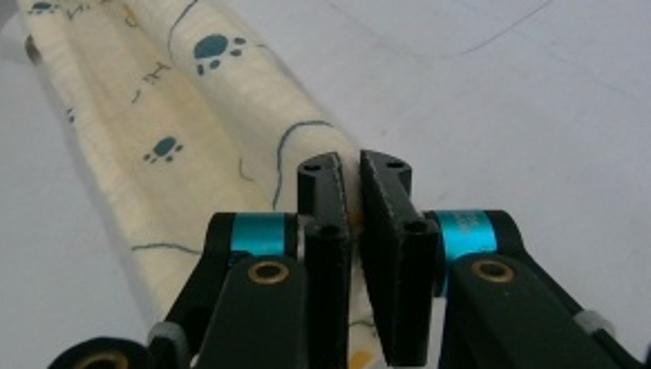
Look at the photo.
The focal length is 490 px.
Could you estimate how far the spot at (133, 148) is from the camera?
20.3 centimeters
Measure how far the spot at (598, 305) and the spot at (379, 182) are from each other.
8.1 centimeters
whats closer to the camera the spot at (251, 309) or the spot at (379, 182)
The spot at (251, 309)
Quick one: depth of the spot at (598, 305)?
13.3 centimeters
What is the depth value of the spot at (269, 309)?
6.2 centimeters
